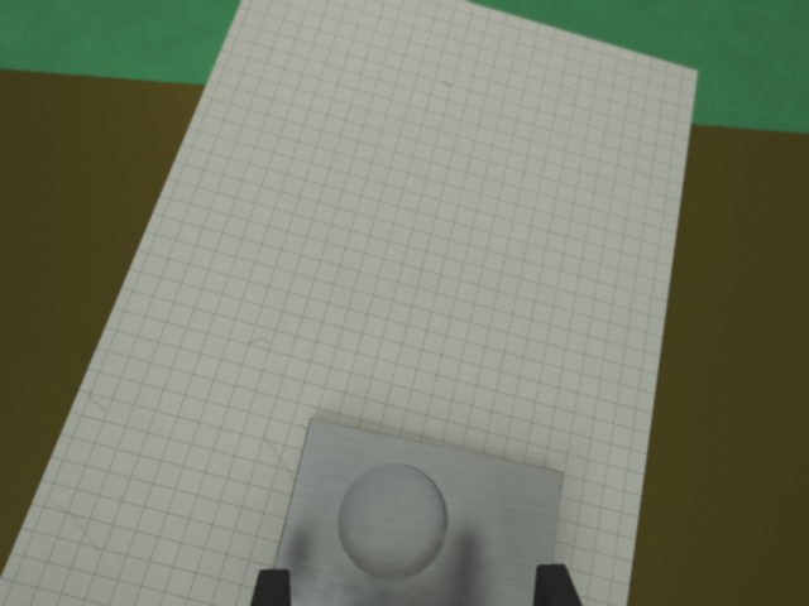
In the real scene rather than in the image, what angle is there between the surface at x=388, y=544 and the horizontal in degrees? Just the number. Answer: 0
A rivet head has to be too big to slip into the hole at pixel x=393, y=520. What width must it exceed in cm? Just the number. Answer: 3.8
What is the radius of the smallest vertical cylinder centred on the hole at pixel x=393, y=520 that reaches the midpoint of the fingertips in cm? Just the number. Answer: 1.4
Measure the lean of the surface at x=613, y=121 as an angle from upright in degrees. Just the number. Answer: 90
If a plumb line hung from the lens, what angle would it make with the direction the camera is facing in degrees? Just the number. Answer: 17
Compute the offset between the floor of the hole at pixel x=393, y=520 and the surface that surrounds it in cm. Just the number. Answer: 1.0
